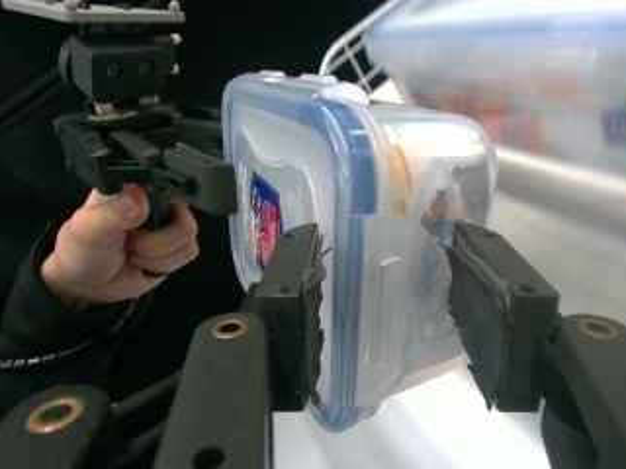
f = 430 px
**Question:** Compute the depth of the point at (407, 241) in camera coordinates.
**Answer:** 10 cm

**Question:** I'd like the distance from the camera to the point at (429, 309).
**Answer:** 11 cm

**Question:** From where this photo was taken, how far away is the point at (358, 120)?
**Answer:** 10 cm

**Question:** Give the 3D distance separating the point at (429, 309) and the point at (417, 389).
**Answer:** 29 cm

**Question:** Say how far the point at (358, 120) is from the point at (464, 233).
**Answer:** 4 cm

